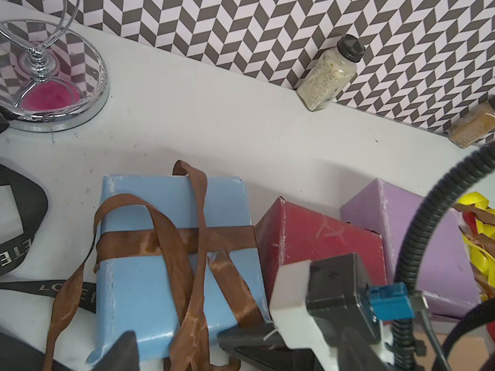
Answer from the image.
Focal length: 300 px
Query: In this wrist photo, which way must the light blue gift box near (144, 297) be shifted sideways to sit at the horizontal centre?
Result: right
Query: Is the brown ribbon near (177, 247) close enough for the gripper's fingertips, given they can travel 300mm at most?
Result: yep
Query: Which way, left or right, should the light blue gift box near (144, 297) be dragged across the image to reach the chrome stand near (36, 87)?
Result: left
Query: To put the chrome stand near (36, 87) at the brown ribbon near (177, 247), which way in the frame must it move? Answer with up or down.
Result: down
Query: With respect to the picture, does the chrome stand near (36, 87) head down or up to reach the light blue gift box near (144, 297)?
Result: down
Query: Answer farther or closer: relative to the camera, which way must the light blue gift box near (144, 297) move to reach the chrome stand near (36, 87)?
Result: farther
